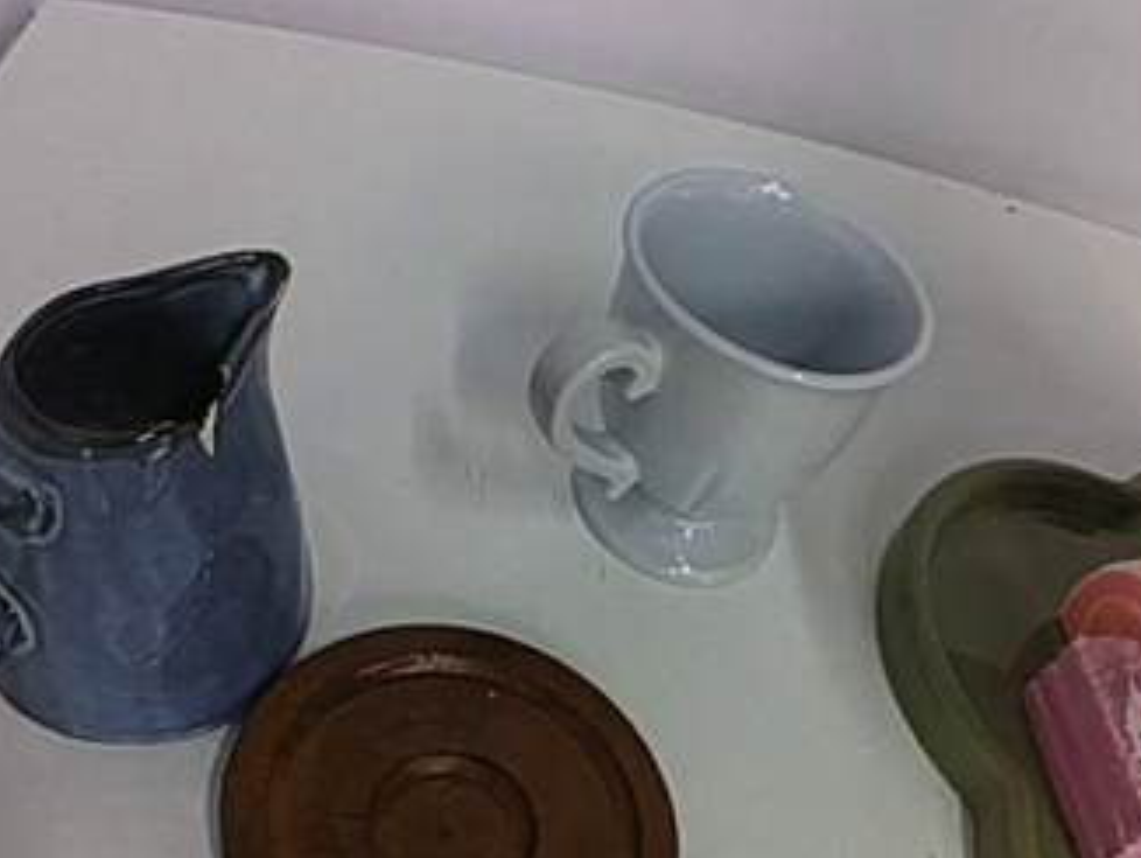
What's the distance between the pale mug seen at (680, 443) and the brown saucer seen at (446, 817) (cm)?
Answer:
11cm.
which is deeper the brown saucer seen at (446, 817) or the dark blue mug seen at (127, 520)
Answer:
The brown saucer.
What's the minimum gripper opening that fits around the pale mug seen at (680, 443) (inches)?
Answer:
3in.
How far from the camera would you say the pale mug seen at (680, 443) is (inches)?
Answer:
12in.
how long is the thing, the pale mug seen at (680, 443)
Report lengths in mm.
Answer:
115mm.
